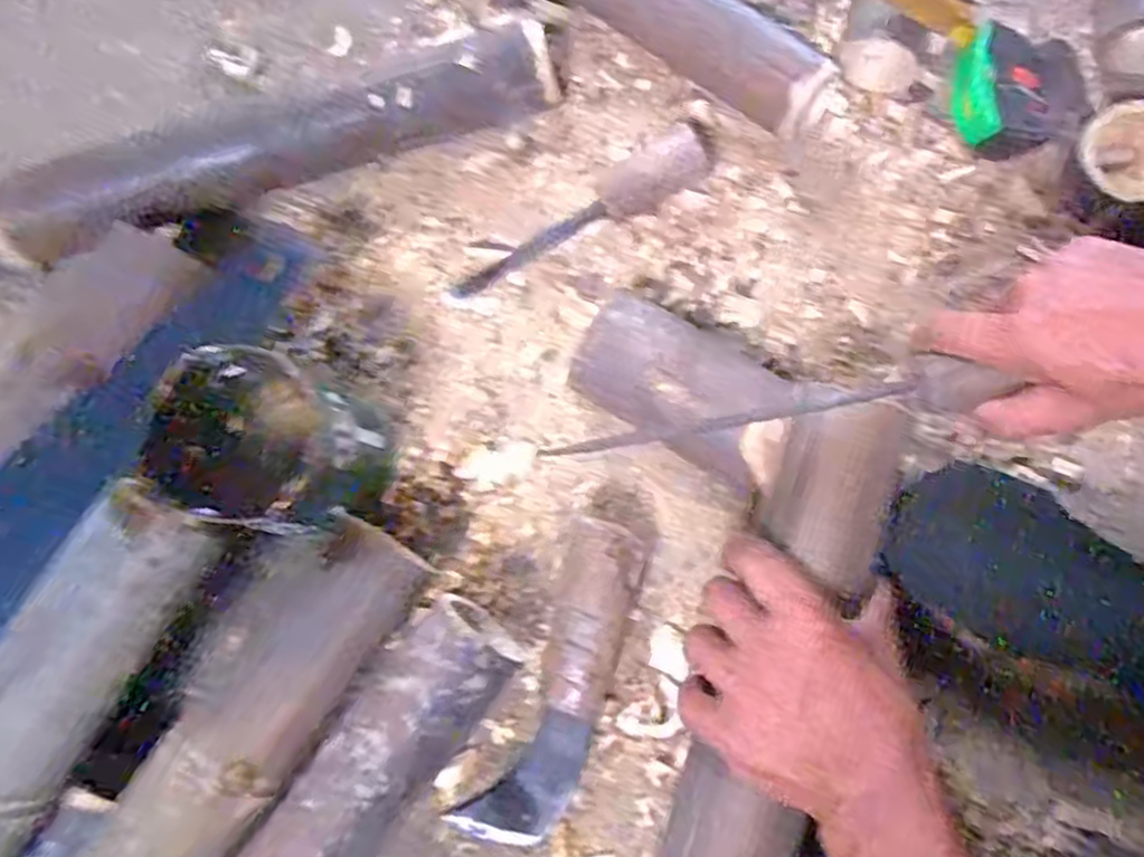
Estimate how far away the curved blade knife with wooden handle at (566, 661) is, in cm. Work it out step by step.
Endpoints: (630, 527), (490, 843)
True size ~ 20.9 cm
Size in the image = sqrt((630 - 490)**2 + (843 - 527)**2) = 346 px
Focal length ~ 840 px
Distance = focal length * true size / size in the image = 840 * 20.9 / 346 = 50.7 cm
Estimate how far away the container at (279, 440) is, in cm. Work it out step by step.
Endpoints: (136, 454), (393, 454)
True size ~ 15.9 cm
Size in the image = 393 - 136 = 257 px
Distance = focal length * true size / size in the image = 840 * 15.9 / 257 = 52.0 cm
